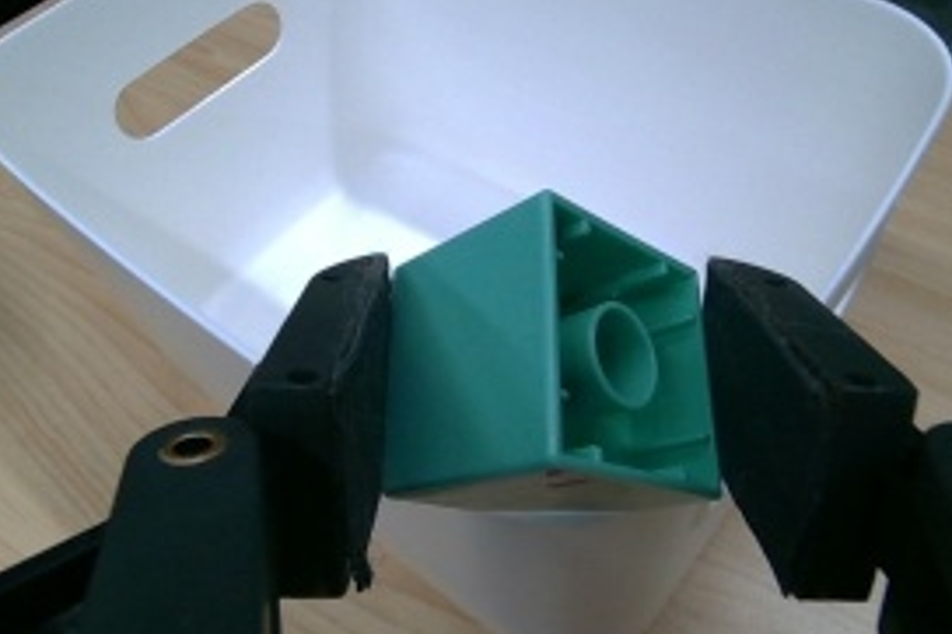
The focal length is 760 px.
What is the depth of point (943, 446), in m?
0.068
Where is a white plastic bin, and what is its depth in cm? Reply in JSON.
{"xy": [530, 47], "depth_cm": 30.2}
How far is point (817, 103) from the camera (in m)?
0.234
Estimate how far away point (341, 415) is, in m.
0.074
